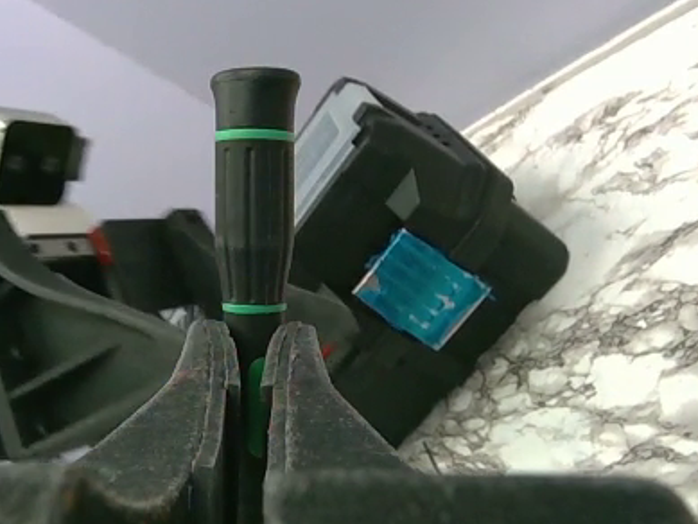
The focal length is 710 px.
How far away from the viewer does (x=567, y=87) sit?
0.727 metres

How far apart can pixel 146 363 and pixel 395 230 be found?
32.5 centimetres

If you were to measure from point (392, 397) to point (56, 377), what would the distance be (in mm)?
394

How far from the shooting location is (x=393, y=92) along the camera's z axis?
85.7cm

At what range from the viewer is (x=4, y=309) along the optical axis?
257 millimetres

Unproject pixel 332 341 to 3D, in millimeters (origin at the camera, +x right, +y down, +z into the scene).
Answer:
(-7, 35, 309)

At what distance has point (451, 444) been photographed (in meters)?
0.596

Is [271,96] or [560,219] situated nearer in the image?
[271,96]

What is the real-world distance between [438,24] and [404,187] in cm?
31.3

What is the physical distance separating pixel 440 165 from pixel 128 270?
0.896 ft

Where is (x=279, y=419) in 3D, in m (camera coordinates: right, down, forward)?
(-0.009, 0.021, 0.093)

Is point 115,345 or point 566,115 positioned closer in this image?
point 115,345

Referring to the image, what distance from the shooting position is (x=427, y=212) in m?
0.517

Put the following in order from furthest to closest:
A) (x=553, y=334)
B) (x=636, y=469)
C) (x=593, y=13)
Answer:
(x=593, y=13), (x=553, y=334), (x=636, y=469)

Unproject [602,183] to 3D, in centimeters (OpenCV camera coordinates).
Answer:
(21.2, -6.6, 60.9)

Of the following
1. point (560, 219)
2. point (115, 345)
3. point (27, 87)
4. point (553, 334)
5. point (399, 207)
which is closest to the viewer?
point (115, 345)

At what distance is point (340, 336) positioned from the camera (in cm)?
30.8

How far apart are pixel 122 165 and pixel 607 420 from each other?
0.649 metres

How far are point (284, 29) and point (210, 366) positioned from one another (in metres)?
0.758

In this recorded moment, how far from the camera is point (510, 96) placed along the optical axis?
81.4 cm

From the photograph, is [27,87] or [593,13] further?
[27,87]

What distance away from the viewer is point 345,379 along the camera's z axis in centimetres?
57.4

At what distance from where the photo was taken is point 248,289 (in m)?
0.140
